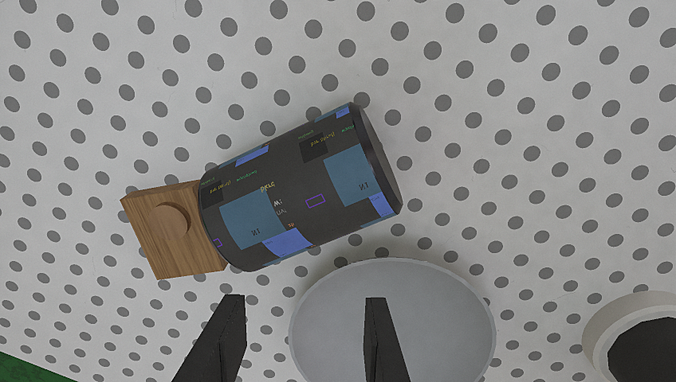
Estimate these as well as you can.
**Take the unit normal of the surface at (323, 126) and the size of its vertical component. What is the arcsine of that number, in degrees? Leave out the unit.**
23

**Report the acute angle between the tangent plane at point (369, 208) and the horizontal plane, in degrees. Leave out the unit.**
23

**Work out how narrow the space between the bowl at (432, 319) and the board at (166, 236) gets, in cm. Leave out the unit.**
6.4

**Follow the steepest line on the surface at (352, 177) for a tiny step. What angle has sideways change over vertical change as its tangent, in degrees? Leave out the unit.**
79

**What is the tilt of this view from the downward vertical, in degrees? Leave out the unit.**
23

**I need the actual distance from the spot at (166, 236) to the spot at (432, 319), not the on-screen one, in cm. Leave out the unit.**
22.3

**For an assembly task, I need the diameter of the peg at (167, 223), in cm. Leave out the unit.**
2.9

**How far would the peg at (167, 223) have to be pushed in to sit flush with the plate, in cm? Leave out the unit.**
0.6

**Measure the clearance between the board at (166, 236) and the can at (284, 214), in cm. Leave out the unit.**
2.4

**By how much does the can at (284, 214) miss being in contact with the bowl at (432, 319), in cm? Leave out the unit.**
2.8

